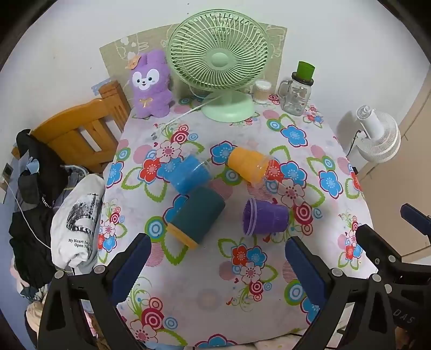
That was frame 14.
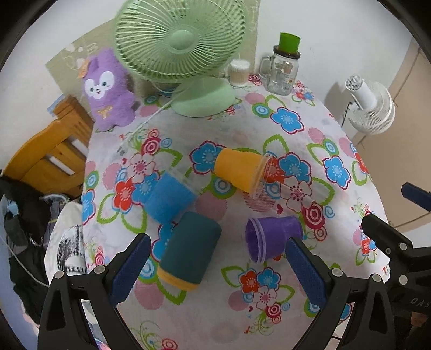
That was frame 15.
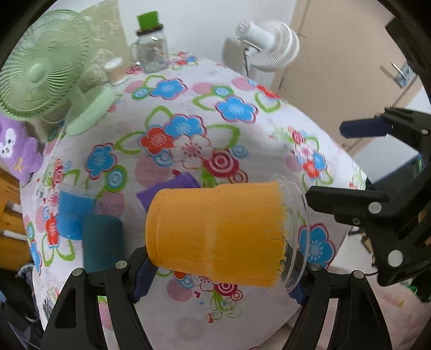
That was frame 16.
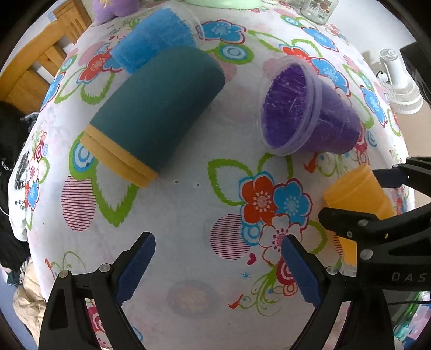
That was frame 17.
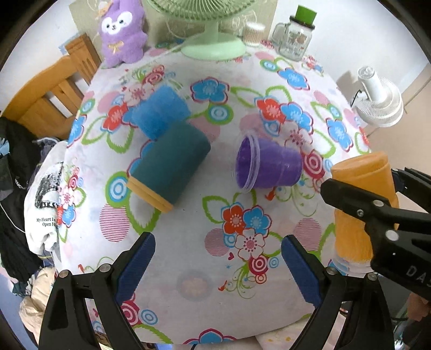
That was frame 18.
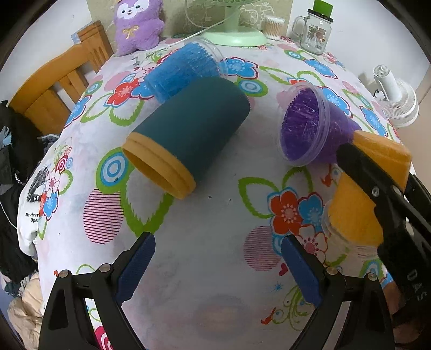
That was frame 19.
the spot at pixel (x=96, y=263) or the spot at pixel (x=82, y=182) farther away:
spot at pixel (x=82, y=182)
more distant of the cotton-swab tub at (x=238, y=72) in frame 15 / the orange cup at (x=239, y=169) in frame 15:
cotton-swab tub
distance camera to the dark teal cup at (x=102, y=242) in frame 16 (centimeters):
16.7
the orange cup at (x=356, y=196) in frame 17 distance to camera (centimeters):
9.0
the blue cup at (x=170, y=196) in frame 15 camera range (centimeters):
23.6
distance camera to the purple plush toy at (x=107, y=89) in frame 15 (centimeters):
27.9
